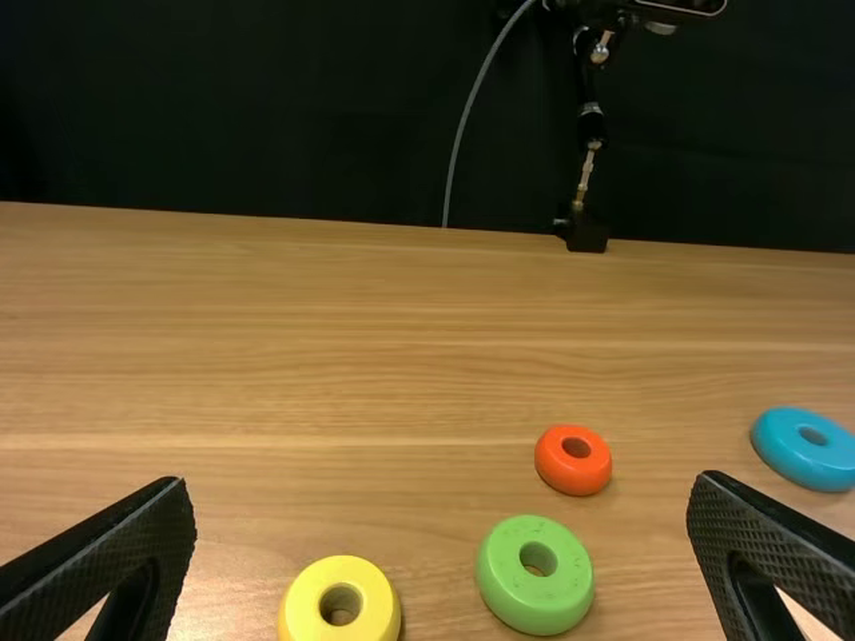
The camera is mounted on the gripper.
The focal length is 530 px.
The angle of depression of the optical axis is 31°.
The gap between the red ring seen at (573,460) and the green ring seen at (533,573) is 0.037 metres.
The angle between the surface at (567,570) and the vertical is 88°.
